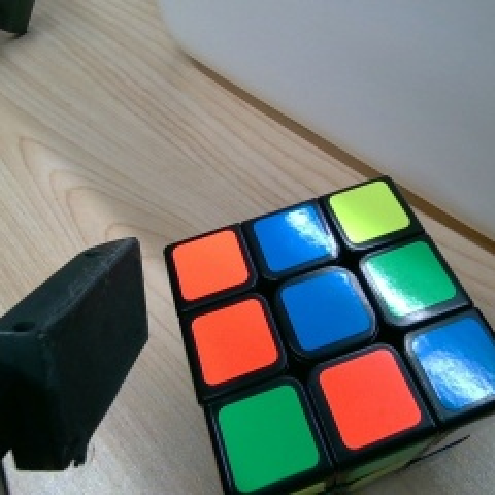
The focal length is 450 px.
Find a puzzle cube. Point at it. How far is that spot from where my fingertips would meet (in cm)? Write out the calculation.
Where the fingertips would meet: at (323, 273), depth ≈ 11.2 cm
Puzzle cube: at (337, 341), depth ≈ 8.5 cm
Ahead = object depth - fingertip depth = 8.5 - 11.2 = -2.7 cm
Right of the fingertips ≈ 0.1 cm
Down from the fingertips ≈ 1.1 cm
Straight-line distance = sqrt(ahead^2 + right^2 + down^2) = sqrt((-2.7)^2 + 0.1^2 + 1.1^2) = 2.9 cm
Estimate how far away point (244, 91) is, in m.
0.216
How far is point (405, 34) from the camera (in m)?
0.119
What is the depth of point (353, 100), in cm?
15.3
